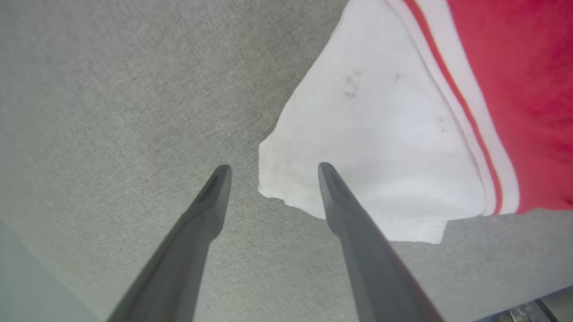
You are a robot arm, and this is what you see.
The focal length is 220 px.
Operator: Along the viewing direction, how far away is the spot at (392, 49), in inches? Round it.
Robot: 4
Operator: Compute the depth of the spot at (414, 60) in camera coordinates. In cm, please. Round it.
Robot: 11
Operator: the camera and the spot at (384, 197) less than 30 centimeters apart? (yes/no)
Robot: yes
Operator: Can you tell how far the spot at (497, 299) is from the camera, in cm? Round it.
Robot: 17
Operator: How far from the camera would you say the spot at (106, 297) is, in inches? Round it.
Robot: 9
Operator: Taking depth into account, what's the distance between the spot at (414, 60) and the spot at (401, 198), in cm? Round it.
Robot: 8
